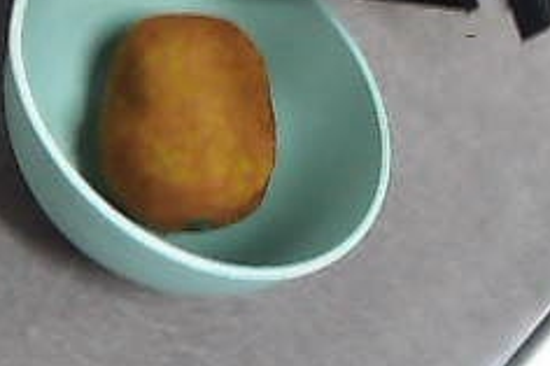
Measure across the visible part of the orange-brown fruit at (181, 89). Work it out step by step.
Physical span ≈ 7.0 cm
Edges: (181, 12), (181, 229)
Apparent span = 229 - 12 = 217 px
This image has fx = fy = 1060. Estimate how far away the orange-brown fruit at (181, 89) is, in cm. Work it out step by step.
Distance = focal length * physical span / apparent span = 1060 * 7.0 / 217 = 34.2 cm
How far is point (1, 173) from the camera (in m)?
0.337
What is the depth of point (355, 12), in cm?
43.6
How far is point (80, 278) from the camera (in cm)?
33.7
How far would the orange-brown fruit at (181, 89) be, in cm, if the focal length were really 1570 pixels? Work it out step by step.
Distance = focal length * physical span / apparent span = 1570 * 7.0 / 217 = 50.6 cm
